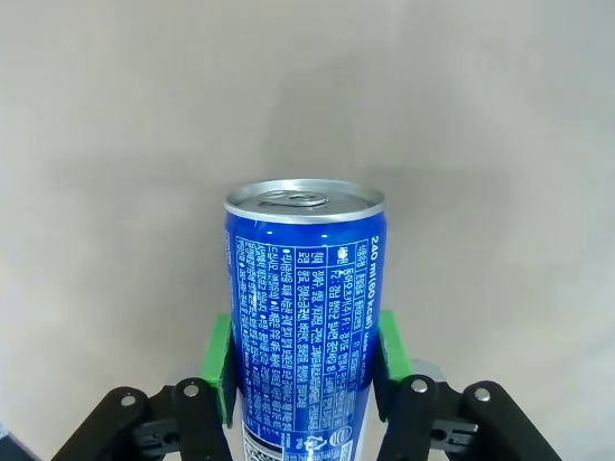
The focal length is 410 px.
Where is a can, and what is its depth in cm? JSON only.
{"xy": [304, 238], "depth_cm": 10.4}
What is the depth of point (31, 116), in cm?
18.5
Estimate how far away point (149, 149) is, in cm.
18.5
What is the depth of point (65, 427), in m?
0.251
